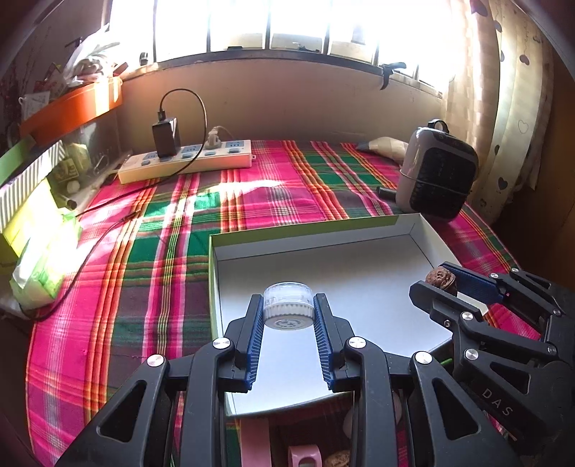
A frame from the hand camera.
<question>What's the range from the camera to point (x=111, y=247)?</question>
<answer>20.9 cm</answer>
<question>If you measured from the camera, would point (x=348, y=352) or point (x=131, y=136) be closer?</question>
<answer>Point (x=348, y=352)</answer>
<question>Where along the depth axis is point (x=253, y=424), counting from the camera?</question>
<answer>10.0 cm</answer>
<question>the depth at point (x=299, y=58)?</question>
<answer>37.9 cm</answer>
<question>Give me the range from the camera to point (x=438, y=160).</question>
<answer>22.1 cm</answer>
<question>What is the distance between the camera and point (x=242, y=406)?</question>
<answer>12.1 cm</answer>
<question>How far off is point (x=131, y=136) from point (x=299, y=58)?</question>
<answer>45.7 cm</answer>
